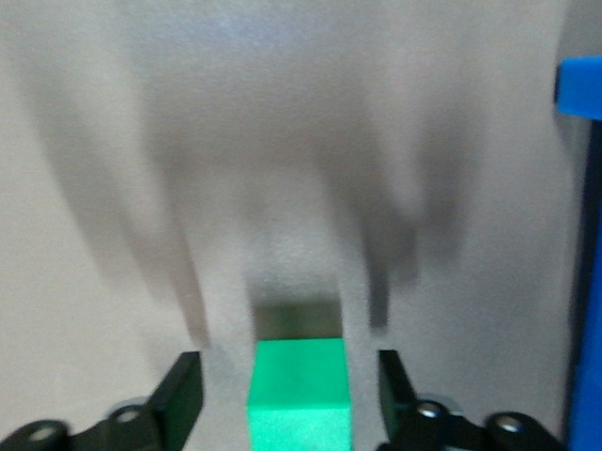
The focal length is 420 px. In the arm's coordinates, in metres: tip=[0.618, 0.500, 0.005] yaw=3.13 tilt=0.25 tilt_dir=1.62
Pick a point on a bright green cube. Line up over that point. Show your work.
Bright green cube: at (298, 401)
Where the gripper would land: (289, 365)
Gap right in the image ≈ 0.005 m
Gap up in the image ≈ 0.011 m (measured in the arm's xy plane; from this camera angle, the point appears below the landing spot)
Image right, in the arm's axes = (cos(yaw), sin(yaw)) = (cos(3.13), sin(3.13)) = (-1.000, 0.012)
Image up, in the arm's axes = (-sin(yaw), cos(yaw)) = (-0.012, -1.000)
Move = gap right × image right + gap up × image up = 0.005 × (-1.000, 0.012) + 0.011 × (-0.012, -1.000) = (-0.005, -0.011) m
New position = tip + move = (0.618, 0.500) + (-0.005, -0.011) = (0.613, 0.489) m
Distance to move = √((-0.005)² + (-0.011)²) = 0.012 m
Lined up before moving (within 0.02 m)? 0.012 < 0.02, so yes
